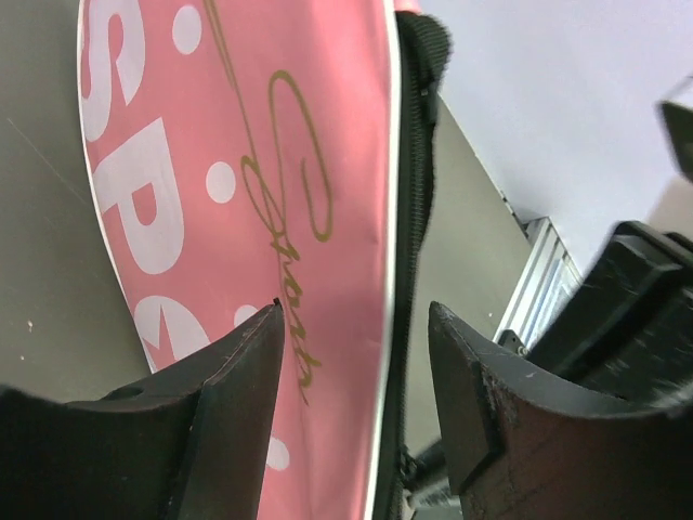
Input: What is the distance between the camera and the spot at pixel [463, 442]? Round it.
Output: About 10 cm
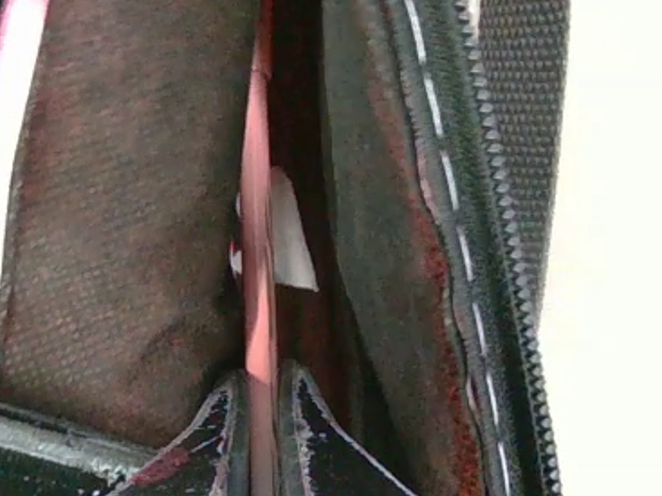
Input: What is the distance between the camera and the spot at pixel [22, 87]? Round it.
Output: About 9 cm
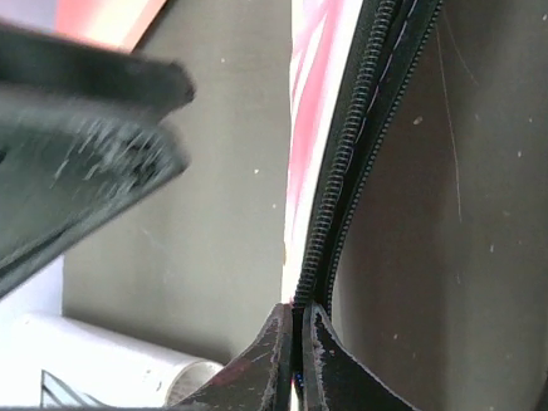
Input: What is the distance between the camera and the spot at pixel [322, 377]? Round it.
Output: About 9 cm
